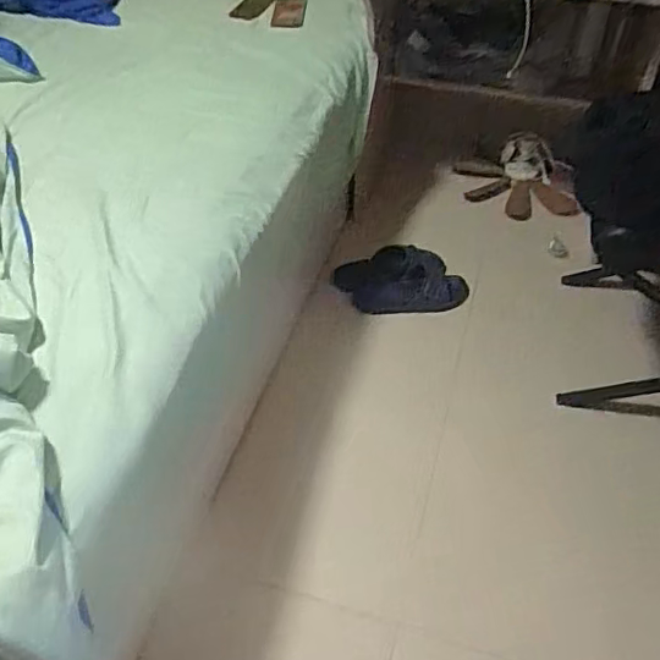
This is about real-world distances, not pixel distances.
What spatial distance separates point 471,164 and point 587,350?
77.2 centimetres

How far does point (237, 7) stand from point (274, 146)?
2.120 feet

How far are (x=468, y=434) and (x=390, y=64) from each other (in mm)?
1021

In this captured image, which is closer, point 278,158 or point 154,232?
point 154,232

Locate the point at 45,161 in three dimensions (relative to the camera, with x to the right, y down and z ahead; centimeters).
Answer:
(-55.0, -32.5, 135.7)

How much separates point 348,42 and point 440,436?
3.181 ft

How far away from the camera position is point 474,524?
1.392 meters

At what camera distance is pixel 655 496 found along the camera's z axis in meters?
1.350

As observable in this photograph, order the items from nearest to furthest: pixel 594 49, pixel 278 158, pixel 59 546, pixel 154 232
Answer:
pixel 59 546 → pixel 154 232 → pixel 278 158 → pixel 594 49

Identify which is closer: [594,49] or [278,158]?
[278,158]

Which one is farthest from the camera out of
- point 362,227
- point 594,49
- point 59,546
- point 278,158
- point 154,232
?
point 362,227

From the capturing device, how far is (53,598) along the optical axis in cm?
69.2

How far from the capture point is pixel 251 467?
1.381 meters

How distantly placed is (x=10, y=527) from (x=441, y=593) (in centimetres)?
80.5

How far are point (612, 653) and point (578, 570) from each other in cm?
17.7

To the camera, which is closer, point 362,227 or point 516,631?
point 516,631

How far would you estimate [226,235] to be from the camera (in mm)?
1186

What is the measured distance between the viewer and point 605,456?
1.440m

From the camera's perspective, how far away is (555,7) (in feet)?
5.232

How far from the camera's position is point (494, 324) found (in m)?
1.674

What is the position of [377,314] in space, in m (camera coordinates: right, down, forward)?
(0.115, -0.037, 1.713)

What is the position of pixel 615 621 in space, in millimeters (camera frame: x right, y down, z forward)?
(484, 495, 1190)

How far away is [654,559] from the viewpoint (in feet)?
4.156
